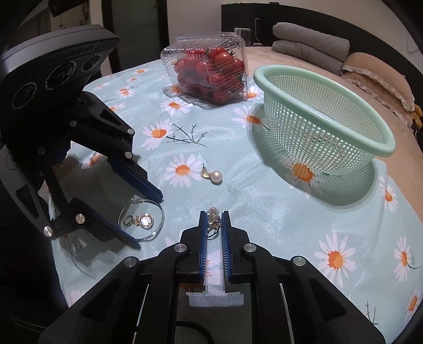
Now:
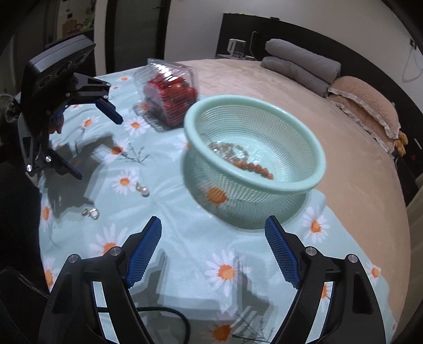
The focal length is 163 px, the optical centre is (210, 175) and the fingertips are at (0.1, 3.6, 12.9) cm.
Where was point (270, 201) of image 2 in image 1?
[353, 171]
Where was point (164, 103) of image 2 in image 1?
[211, 74]
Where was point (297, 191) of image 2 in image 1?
[387, 152]
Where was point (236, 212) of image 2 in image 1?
[328, 188]
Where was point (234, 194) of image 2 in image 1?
[320, 167]
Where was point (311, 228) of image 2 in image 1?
[386, 197]
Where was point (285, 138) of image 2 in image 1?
[340, 109]
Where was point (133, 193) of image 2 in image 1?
[200, 183]
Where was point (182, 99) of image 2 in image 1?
[230, 71]
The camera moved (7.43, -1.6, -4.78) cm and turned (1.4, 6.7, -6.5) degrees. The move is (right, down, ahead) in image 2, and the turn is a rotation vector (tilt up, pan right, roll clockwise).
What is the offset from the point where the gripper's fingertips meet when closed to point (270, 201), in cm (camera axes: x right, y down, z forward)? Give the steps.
In image 1: (353, 171)
Lens distortion: too large to triangulate
Estimated depth: about 21.4 cm
Right of the camera: about 8.3 cm
Down from the camera: about 3.6 cm
Offset = (right, down, depth) - fingertips = (8.3, 3.6, 21.4) - (0.1, 3.6, 12.9) = (8.2, 0.0, 8.5) cm
Between the fingers? no
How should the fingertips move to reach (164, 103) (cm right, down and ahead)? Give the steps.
In image 1: (211, 74)
Lens distortion: too large to triangulate
Estimated depth: about 25.8 cm
Right of the camera: about -8.2 cm
Down from the camera: about -12.7 cm
Offset = (right, down, depth) - fingertips = (-8.2, -12.7, 25.8) - (0.1, 3.6, 12.9) = (-8.3, -16.3, 12.9) cm
Between the fingers? no
